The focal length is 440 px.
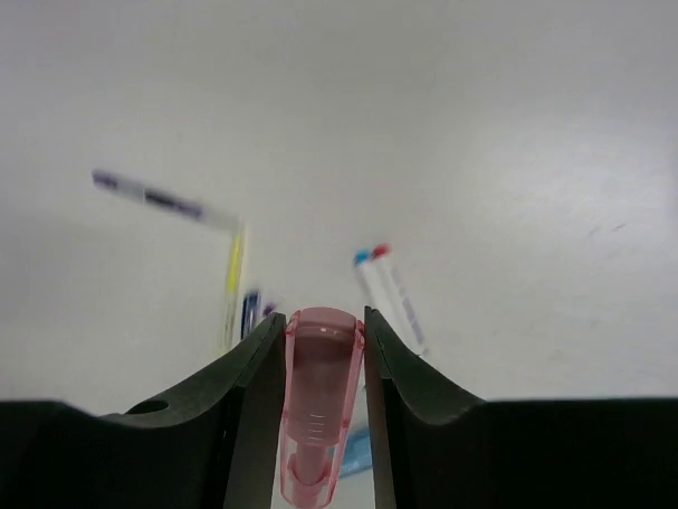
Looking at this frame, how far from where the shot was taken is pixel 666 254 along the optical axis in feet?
0.861

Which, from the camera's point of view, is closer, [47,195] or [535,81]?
[535,81]

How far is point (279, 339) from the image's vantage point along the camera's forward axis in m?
0.118

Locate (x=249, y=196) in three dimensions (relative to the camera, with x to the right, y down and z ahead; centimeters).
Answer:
(-6.8, -4.4, 33.8)

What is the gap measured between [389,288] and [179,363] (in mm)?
184

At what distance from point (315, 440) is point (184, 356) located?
0.737 ft

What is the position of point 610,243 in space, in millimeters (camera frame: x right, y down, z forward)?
(168, -7, 271)

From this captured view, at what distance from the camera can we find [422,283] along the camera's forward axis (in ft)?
0.991

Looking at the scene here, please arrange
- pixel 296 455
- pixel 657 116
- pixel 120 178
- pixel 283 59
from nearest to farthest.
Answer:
1. pixel 296 455
2. pixel 657 116
3. pixel 283 59
4. pixel 120 178

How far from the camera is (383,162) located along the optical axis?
0.310 meters

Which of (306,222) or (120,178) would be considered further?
(120,178)

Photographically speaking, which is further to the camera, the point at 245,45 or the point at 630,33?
the point at 245,45

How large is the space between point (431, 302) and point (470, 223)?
0.059m

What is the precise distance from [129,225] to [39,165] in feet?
0.366

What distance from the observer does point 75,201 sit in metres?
0.384

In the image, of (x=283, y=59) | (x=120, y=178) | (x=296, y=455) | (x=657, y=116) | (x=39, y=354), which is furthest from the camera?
(x=39, y=354)

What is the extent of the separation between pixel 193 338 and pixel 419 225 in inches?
7.78

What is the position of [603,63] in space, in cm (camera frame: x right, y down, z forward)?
(16.4, -11.9, 27.2)

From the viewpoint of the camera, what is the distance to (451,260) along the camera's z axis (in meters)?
0.297

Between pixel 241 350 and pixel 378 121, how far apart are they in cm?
24.1

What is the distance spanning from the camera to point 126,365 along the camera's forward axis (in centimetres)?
36.9

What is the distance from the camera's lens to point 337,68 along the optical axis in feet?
1.046

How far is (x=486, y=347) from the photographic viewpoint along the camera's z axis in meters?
0.290
